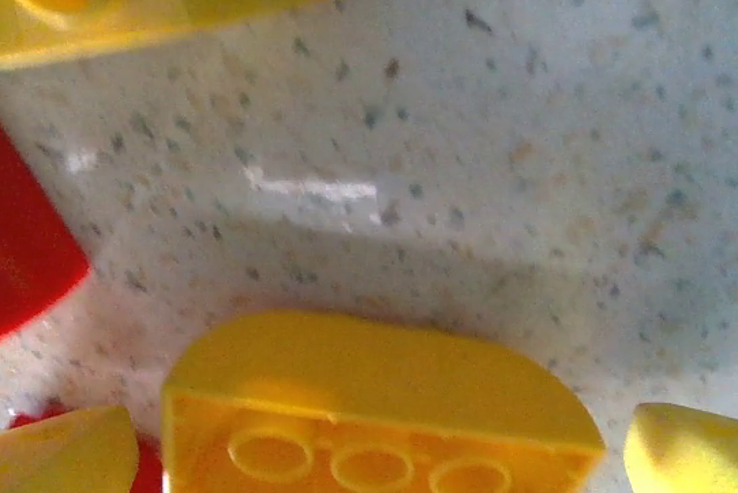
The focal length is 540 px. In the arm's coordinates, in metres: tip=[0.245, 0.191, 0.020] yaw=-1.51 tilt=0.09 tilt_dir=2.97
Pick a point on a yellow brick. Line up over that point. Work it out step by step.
Yellow brick: at (370, 425)
Spot straight below the gripper: (379, 432)
Error right in the picture ≈ -0.001 m
Error up in the picture ≈ 0.013 m
Picture right, in the arm's axes = (cos(yaw), sin(yaw)) = (cos(-1.51), sin(-1.51)) = (0.061, -0.998)
Picture up, in the arm's axes = (-sin(yaw), cos(yaw)) = (0.998, 0.061)
Move = error right × picture right + error up × picture up = -0.001 × (0.061, -0.998) + 0.013 × (0.998, 0.061) = (0.013, 0.002) m
Target = tip + move = (0.245, 0.191) + (0.013, 0.002) = (0.258, 0.193) m
Distance to move = √(0.013² + 0.002²) = 0.013 m
Lined up before moving (within 0.02 m)? 0.013 < 0.02, so yes
